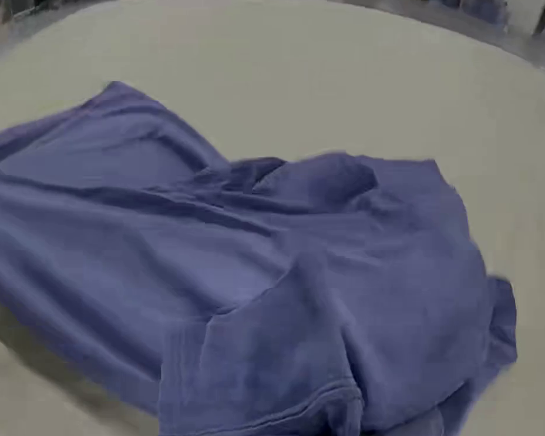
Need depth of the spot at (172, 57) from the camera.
54.1 cm
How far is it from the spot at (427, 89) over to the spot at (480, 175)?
22.0 cm
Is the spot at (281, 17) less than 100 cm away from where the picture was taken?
Yes
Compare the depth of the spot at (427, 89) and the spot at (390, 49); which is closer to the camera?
The spot at (427, 89)
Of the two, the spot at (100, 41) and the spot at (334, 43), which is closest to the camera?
The spot at (334, 43)
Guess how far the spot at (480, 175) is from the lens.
32.2 cm
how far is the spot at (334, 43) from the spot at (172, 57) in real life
29.4 cm
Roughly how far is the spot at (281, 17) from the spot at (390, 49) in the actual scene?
28.7 cm
